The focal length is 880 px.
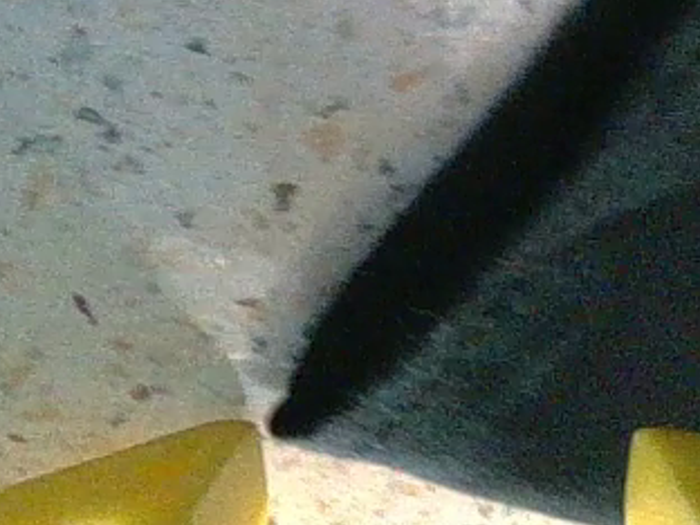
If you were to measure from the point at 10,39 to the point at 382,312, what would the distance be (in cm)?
4.7

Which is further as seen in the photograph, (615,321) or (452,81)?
(615,321)

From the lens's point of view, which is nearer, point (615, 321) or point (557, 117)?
point (557, 117)

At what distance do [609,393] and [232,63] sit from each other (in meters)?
0.071

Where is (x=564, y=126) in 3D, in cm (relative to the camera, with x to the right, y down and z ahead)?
(2.3, -1.4, 9.1)

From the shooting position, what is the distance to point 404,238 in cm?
9.2

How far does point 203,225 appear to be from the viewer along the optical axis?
0.272ft

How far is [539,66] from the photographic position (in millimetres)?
86

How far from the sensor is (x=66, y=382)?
0.087 m

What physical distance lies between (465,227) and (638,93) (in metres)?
0.024

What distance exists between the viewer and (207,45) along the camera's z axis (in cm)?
7.3

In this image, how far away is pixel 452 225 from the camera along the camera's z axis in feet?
0.305

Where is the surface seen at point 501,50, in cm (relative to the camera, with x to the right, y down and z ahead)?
(1.5, -2.1, 8.3)

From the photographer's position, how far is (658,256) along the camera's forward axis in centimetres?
10.6

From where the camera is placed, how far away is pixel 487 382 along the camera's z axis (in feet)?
0.354

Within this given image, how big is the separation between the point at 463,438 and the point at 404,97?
4.9 centimetres

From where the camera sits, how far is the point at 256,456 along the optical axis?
9.3 centimetres

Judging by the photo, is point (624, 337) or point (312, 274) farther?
point (624, 337)

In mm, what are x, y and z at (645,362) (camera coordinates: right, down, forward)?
(40, 13, 117)

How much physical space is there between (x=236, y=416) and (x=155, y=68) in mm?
41
